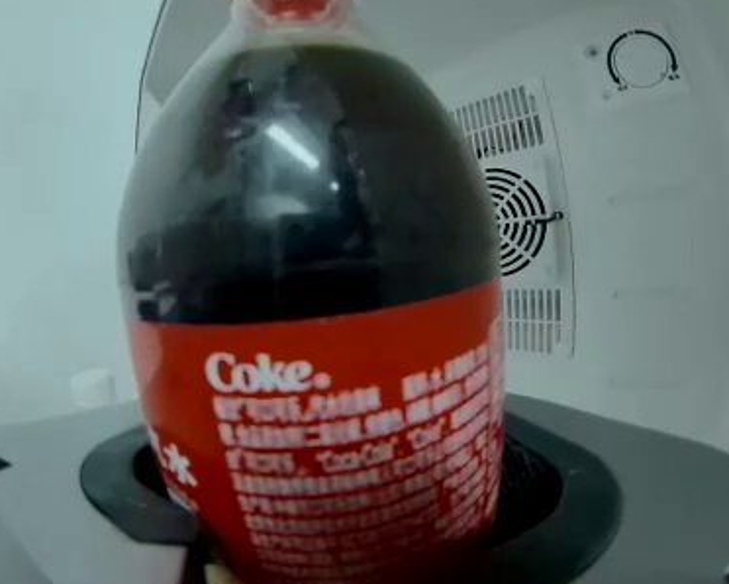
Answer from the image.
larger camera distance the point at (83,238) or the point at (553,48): The point at (83,238).
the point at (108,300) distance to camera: 47 centimeters.
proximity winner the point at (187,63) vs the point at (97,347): The point at (187,63).
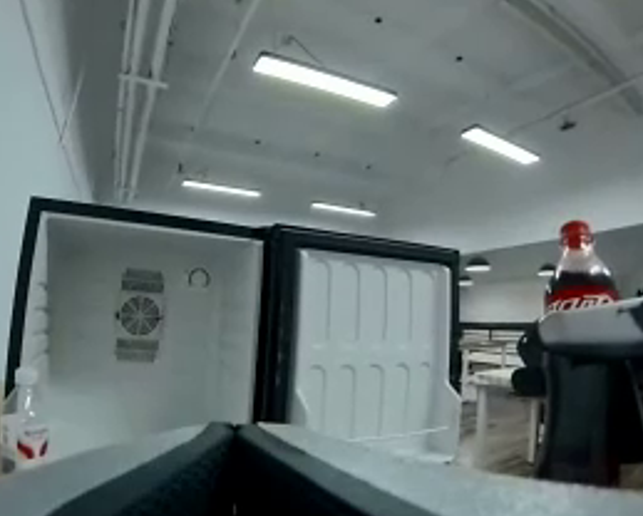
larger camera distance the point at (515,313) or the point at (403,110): The point at (515,313).
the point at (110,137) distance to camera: 388 centimeters.
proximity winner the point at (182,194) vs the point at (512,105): The point at (512,105).
